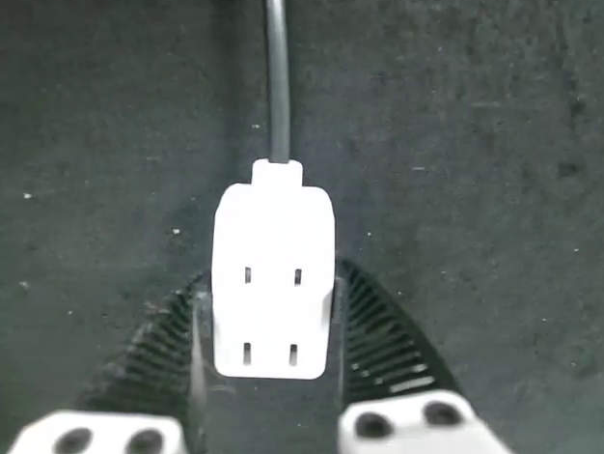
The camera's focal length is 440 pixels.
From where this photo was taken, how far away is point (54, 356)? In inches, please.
5.8 in
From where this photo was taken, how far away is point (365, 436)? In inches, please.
3.0 in
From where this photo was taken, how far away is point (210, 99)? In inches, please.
4.7 in
